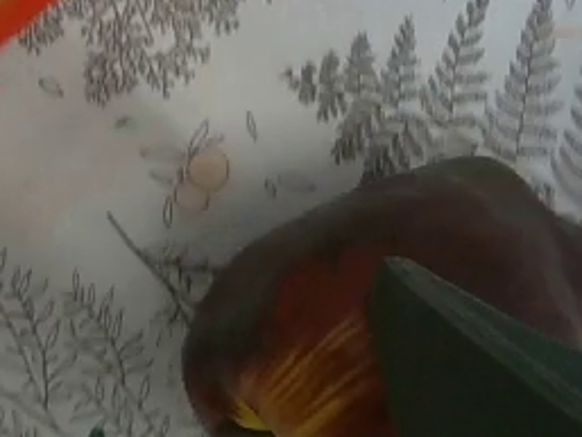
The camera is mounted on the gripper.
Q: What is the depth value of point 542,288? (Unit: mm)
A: 180 mm
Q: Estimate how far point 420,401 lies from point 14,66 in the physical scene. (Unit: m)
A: 0.109 m
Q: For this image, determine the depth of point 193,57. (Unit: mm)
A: 197 mm
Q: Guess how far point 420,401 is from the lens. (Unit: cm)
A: 13.1 cm
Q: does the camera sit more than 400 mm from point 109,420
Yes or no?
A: no
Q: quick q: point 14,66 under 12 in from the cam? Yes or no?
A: yes
